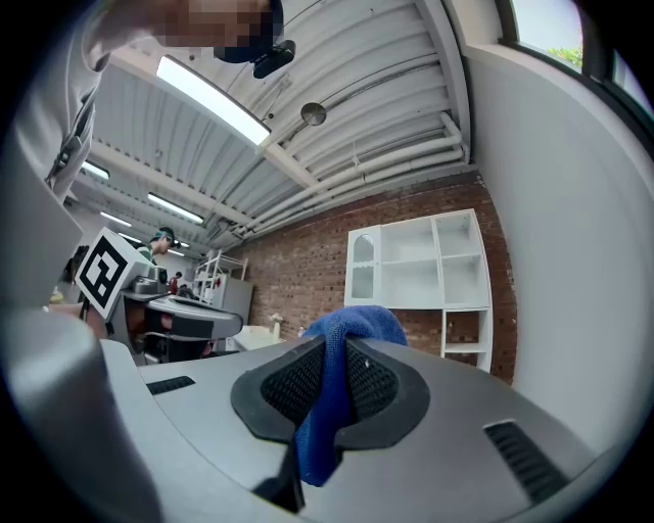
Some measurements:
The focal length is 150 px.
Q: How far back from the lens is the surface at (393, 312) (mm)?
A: Somewhere near 1230mm.
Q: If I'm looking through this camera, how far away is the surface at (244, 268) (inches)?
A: 123.0in or so.
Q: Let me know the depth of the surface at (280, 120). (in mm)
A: It's roughly 1182mm from the lens.
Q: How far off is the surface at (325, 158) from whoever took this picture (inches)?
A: 67.6in from the camera.
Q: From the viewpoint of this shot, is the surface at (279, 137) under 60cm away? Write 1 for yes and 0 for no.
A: 0
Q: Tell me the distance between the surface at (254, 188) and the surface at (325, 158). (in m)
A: Estimated: 1.361m.
